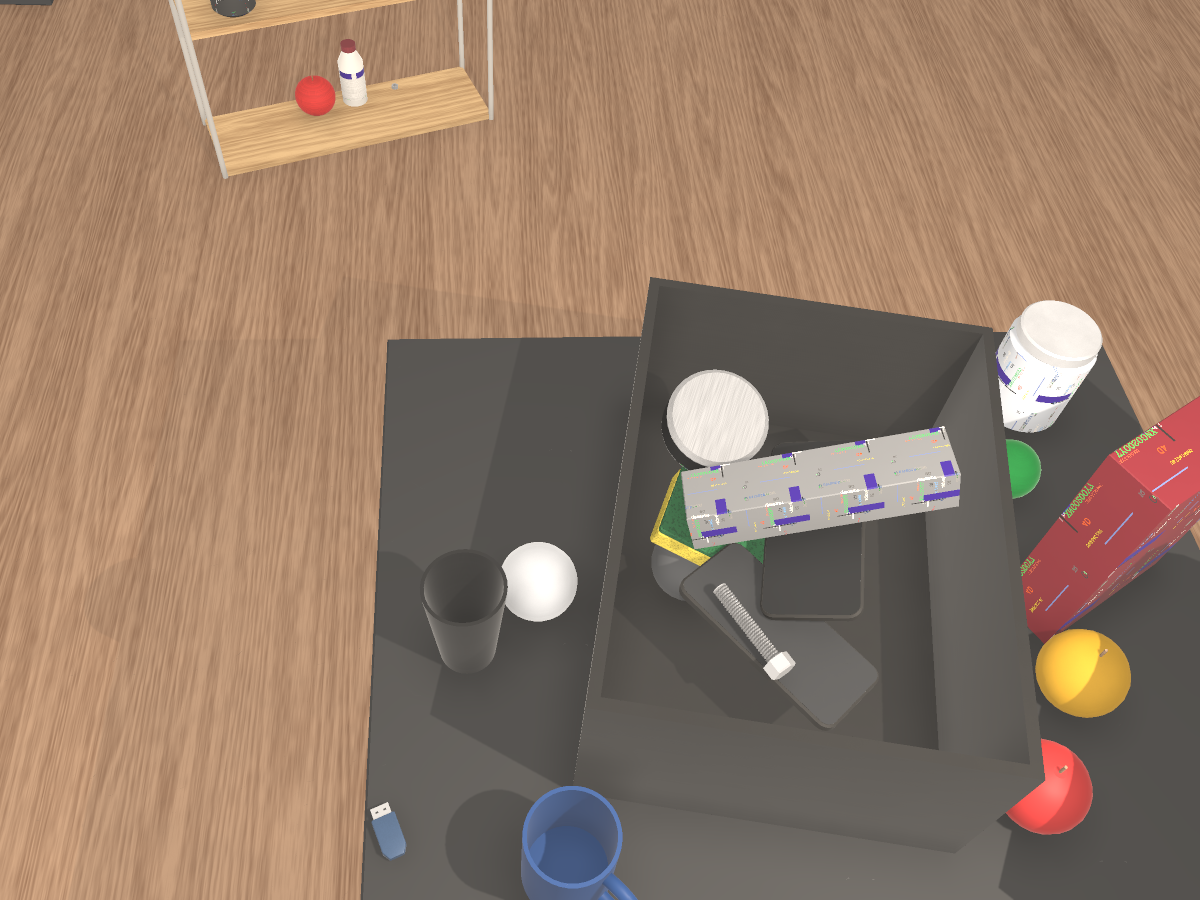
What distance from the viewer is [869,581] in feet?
3.119

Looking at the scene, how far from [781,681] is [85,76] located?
7.093 feet

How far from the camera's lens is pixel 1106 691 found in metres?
0.844

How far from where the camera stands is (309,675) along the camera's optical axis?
1.510 metres

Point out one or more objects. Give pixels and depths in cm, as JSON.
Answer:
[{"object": "ball", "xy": [539, 581], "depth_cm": 85.9}, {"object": "bolt", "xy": [756, 635], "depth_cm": 78.2}]

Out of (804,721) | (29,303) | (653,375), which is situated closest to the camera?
(804,721)

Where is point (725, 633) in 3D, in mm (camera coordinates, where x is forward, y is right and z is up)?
(796, 95, -138)

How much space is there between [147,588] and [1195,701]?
1.358 metres

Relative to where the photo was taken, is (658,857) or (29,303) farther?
(29,303)

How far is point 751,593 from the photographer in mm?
824

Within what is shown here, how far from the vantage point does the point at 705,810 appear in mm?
815

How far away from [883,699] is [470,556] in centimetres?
36.6

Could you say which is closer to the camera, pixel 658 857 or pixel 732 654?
pixel 658 857

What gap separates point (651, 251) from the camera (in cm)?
207.2

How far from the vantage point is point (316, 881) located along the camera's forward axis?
4.424 feet

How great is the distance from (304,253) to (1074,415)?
143.1cm

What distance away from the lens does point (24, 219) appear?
2.000m

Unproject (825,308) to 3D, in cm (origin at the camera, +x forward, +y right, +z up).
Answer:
(91.4, 19.5, 12.3)
